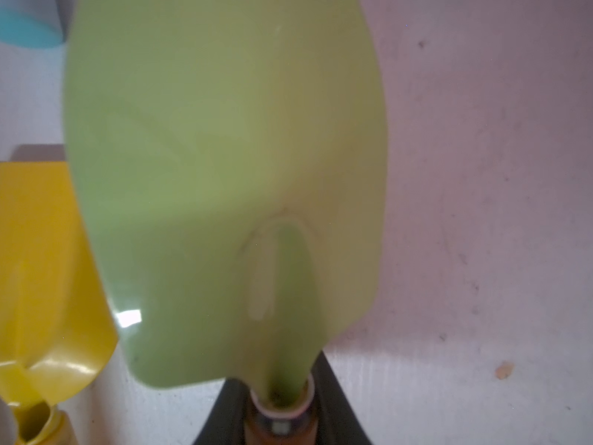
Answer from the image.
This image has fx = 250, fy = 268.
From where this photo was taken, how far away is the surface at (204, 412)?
11.7 centimetres.
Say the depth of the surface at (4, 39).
8.2 centimetres.
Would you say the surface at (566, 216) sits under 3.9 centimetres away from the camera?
No.
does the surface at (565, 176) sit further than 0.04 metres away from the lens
Yes.
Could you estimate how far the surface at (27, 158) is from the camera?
9.7 centimetres.
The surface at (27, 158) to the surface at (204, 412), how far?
13.1 centimetres.
